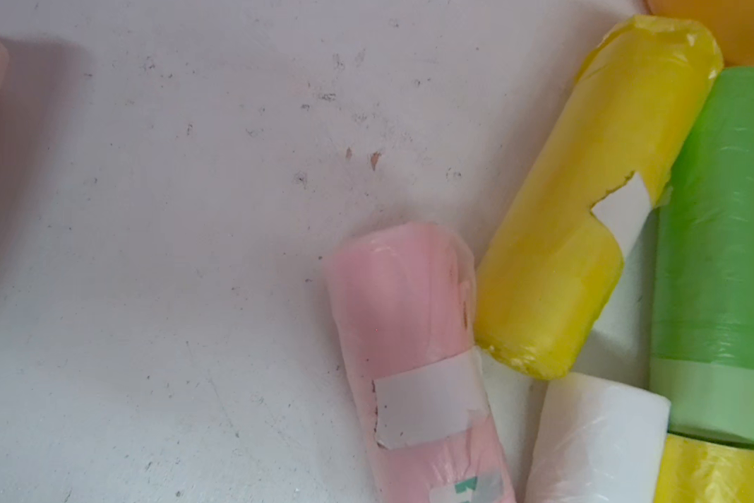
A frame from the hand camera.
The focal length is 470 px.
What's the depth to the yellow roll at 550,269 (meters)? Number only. 0.177
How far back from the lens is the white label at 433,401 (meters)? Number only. 0.164
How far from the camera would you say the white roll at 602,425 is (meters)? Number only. 0.180
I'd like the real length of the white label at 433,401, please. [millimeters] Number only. 40
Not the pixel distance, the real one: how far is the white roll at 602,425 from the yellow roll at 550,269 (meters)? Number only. 0.059
